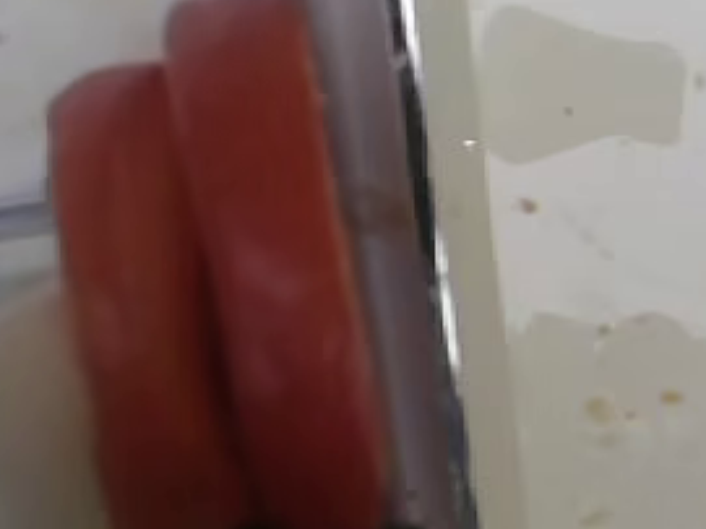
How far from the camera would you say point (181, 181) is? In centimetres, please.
10.9 centimeters
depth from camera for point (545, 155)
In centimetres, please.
16.5 centimeters
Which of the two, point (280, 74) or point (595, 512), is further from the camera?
Point (595, 512)
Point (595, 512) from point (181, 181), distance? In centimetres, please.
9.9 centimeters
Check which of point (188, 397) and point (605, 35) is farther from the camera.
Point (605, 35)
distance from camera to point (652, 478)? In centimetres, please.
18.2 centimeters
